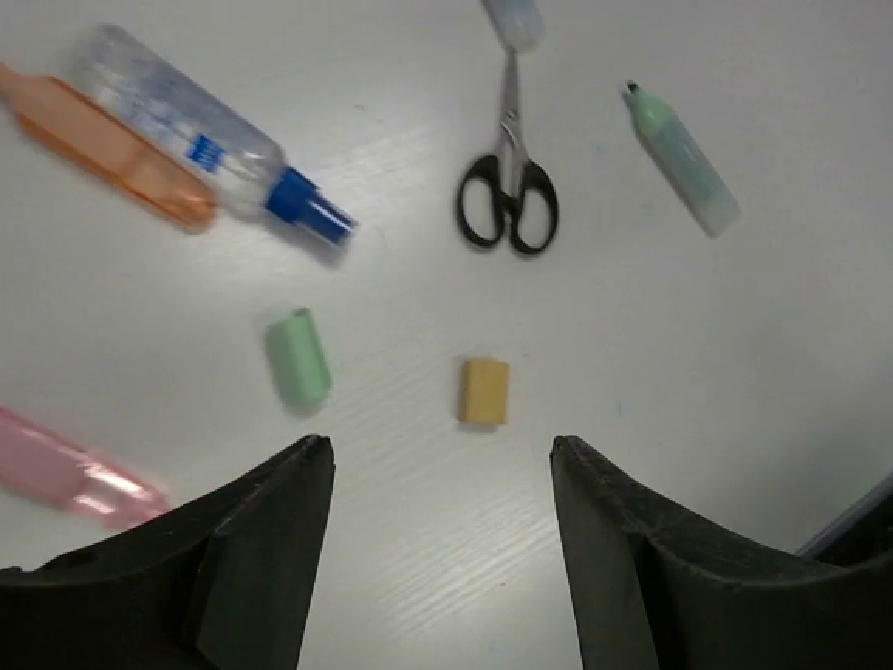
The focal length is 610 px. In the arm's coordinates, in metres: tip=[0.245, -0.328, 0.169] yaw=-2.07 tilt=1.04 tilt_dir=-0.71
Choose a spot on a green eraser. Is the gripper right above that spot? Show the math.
Green eraser: pixel (297, 359)
Where the gripper would land: (347, 448)
Offset right in the picture ≈ -0.025 m
Offset up in the picture ≈ 0.040 m
Picture right, in the arm's axes = (cos(yaw), sin(yaw)) = (cos(-2.07), sin(-2.07)) = (-0.479, -0.878)
Picture up, in the arm's axes = (-sin(yaw), cos(yaw)) = (0.878, -0.479)
Move = offset right * picture right + offset up * picture up = -0.025 * (-0.479, -0.878) + 0.040 * (0.878, -0.479) = (0.047, 0.003) m
New position = tip + move = (0.245, -0.328) + (0.047, 0.003) = (0.292, -0.325) m
Length of the move = sqrt(0.047^2 + 0.003^2) = 0.047 m
Lined up (within 0.02 m)? 0.047 >= 0.02, so no
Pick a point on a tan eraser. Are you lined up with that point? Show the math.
Tan eraser: pixel (485, 392)
Where the gripper would land: (347, 448)
Offset right in the picture ≈ 0.068 m
Offset up in the picture ≈ 0.028 m
Picture right, in the arm's axes = (cos(yaw), sin(yaw)) = (cos(-2.07), sin(-2.07)) = (-0.479, -0.878)
Picture up, in the arm's axes = (-sin(yaw), cos(yaw)) = (0.878, -0.479)
Move = offset right * picture right + offset up * picture up = 0.068 * (-0.479, -0.878) + 0.028 * (0.878, -0.479) = (-0.008, -0.073) m
New position = tip + move = (0.245, -0.328) + (-0.008, -0.073) = (0.237, -0.401) m
Length of the move = sqrt((-0.008)^2 + (-0.073)^2) = 0.073 m
Lined up (within 0.02 m)? 0.073 >= 0.02, so no
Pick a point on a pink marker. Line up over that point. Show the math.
Pink marker: pixel (58, 464)
Where the gripper would land: (347, 448)
Offset right in the picture ≈ -0.121 m
Offset up in the picture ≈ -0.007 m
Picture right, in the arm's axes = (cos(yaw), sin(yaw)) = (cos(-2.07), sin(-2.07)) = (-0.479, -0.878)
Picture up, in the arm's axes = (-sin(yaw), cos(yaw)) = (0.878, -0.479)
Move = offset right * picture right + offset up * picture up = -0.121 * (-0.479, -0.878) + (-0.007) * (0.878, -0.479) = (0.052, 0.110) m
New position = tip + move = (0.245, -0.328) + (0.052, 0.110) = (0.297, -0.218) m
Length of the move = sqrt(0.052^2 + 0.110^2) = 0.122 m
Already lined up (within 0.02 m)? 0.122 >= 0.02, so no
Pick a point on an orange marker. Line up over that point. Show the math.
Orange marker: pixel (104, 132)
Where the gripper would land: (347, 448)
Offset right in the picture ≈ -0.109 m
Offset up in the picture ≈ 0.137 m
Picture right, in the arm's axes = (cos(yaw), sin(yaw)) = (cos(-2.07), sin(-2.07)) = (-0.479, -0.878)
Picture up, in the arm's axes = (-sin(yaw), cos(yaw)) = (0.878, -0.479)
Move = offset right * picture right + offset up * picture up = -0.109 * (-0.479, -0.878) + 0.137 * (0.878, -0.479) = (0.172, 0.030) m
New position = tip + move = (0.245, -0.328) + (0.172, 0.030) = (0.417, -0.298) m
Length of the move = sqrt(0.172^2 + 0.030^2) = 0.175 m
Already lined up (within 0.02 m)? 0.175 >= 0.02, so no
